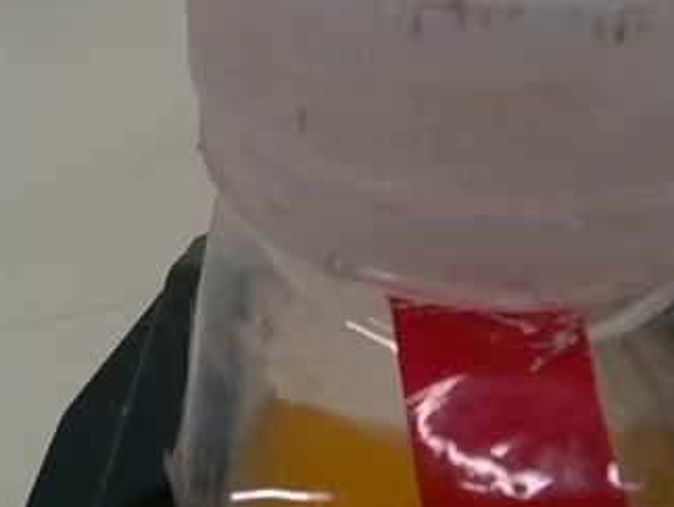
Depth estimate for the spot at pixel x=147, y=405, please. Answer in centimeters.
6.9 centimeters.
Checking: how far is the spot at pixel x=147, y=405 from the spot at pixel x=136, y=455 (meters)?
0.005 meters.
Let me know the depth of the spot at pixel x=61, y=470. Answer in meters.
0.066 meters.
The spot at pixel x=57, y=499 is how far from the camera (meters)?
0.064 meters.
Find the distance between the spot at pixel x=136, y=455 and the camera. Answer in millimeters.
66 millimeters.
